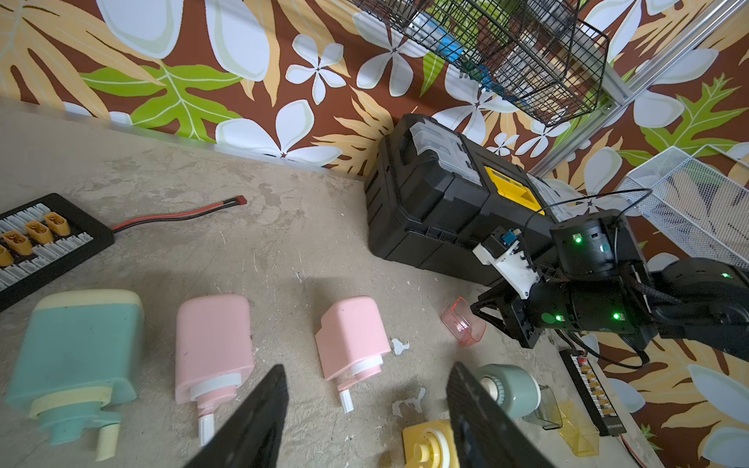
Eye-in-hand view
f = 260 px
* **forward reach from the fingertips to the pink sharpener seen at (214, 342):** 0.08 metres
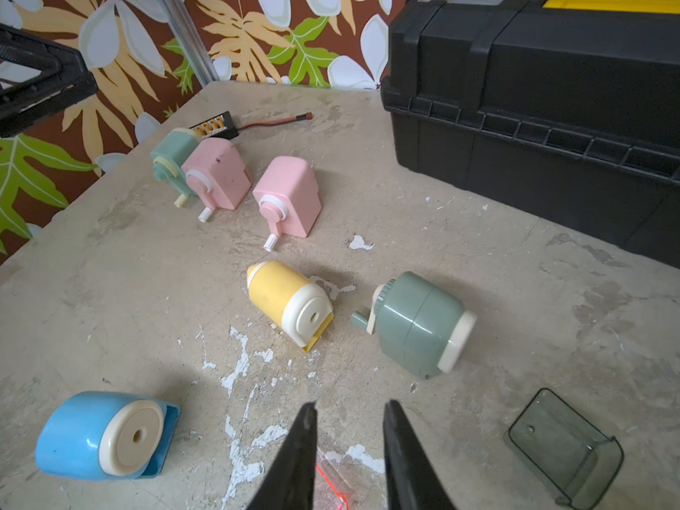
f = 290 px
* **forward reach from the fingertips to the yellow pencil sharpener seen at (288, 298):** 0.14 metres
